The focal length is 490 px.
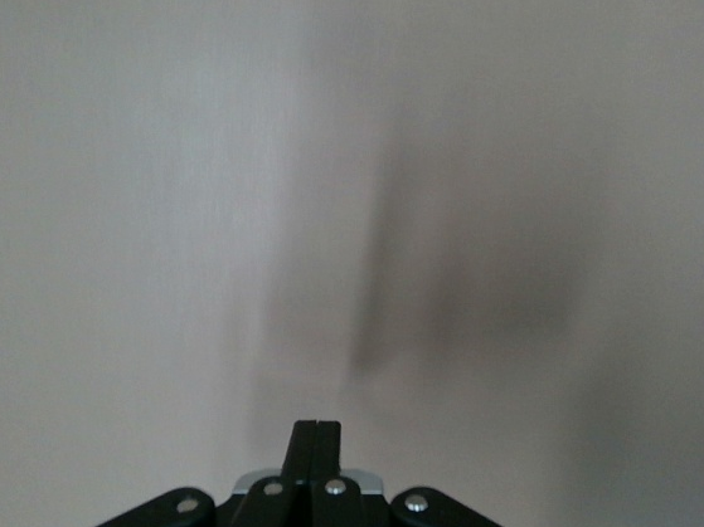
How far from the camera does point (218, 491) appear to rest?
0.204 m

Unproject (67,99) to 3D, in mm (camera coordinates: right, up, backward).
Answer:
(-107, 62, -181)

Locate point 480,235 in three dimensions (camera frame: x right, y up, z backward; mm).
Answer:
(50, 11, -190)

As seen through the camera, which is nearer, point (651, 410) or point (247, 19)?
point (247, 19)

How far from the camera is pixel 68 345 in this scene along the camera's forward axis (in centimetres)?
19.5

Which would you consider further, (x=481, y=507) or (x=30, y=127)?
(x=481, y=507)

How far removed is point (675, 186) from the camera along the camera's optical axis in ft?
0.618

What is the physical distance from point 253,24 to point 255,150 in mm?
46

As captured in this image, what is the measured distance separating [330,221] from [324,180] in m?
0.016

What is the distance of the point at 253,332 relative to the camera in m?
0.195

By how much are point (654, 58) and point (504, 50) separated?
0.184 ft

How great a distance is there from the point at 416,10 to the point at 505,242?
0.093 metres

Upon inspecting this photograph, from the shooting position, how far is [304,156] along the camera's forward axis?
0.185 metres

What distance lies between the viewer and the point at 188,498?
10.9cm

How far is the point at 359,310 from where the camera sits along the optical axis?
0.194m

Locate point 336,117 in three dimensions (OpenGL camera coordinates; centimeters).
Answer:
(-0.6, 5.5, -18.3)

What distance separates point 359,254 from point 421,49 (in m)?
0.080

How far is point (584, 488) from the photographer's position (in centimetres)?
20.6

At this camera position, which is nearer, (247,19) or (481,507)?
(247,19)

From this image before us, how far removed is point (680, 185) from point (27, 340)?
0.265m

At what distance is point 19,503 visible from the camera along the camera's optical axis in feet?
0.668
